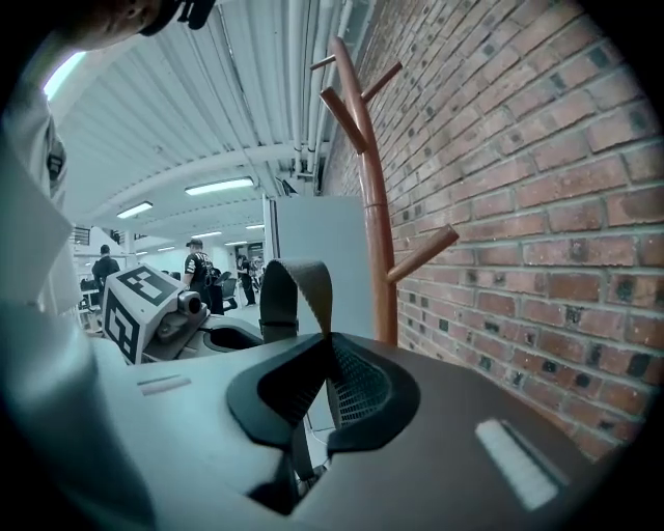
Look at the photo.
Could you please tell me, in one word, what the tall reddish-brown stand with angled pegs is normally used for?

Hanging

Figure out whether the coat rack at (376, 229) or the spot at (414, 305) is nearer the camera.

the coat rack at (376, 229)

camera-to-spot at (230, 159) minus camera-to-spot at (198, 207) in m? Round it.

-1.5 m

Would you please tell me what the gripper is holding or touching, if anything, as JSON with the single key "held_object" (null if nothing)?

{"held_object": "strap"}

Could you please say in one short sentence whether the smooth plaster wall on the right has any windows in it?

The wall on the right is actually brick, not smooth plaster, and no windows are visible in it.

